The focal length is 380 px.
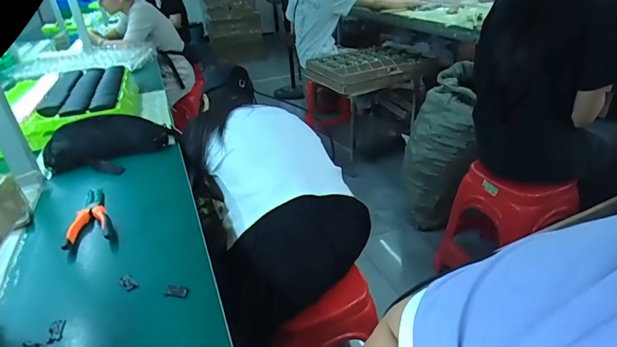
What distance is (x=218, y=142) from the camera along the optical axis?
0.886m

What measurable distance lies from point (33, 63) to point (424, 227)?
1824mm

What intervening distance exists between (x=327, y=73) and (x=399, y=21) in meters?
0.566

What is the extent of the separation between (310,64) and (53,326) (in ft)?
6.223

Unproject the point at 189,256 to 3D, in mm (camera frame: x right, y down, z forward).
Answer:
(-189, 133, 605)

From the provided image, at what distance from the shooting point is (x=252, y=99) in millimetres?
1132

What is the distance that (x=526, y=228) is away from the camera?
120.5 centimetres

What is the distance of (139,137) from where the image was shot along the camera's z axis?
36.84 inches

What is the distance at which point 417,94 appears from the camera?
2079 mm

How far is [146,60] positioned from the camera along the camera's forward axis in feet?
5.528

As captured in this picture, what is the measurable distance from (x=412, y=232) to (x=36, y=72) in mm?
1706

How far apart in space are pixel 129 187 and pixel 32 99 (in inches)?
23.45

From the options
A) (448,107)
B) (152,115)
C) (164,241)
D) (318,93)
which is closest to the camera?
(164,241)

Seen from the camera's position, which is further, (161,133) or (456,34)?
(456,34)

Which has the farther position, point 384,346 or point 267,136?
point 267,136

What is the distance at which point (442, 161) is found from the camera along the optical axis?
5.255ft

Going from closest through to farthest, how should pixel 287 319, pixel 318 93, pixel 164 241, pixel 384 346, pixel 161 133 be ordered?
pixel 384 346 → pixel 164 241 → pixel 287 319 → pixel 161 133 → pixel 318 93

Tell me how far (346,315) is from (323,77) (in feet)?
5.136

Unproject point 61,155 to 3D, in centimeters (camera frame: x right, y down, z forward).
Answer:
(-55.2, -3.9, 84.5)

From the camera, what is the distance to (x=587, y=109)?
0.974 metres

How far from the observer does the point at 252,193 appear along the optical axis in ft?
2.762

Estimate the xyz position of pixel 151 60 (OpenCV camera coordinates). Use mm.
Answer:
(-720, -518, 1741)

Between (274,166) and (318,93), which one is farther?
(318,93)
